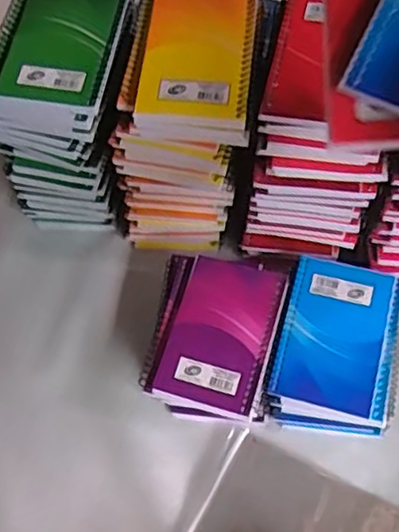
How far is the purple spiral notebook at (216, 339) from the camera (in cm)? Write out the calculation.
Opposite edges: (231, 259), (193, 410)
Real span ~ 12.9 cm
Apparent span = sqrt((231 - 193)**2 + (410 - 259)**2) = 156 px
Focal length ~ 630 px
Depth = focal length * real span / apparent span = 630 * 12.9 / 156 = 52.1 cm
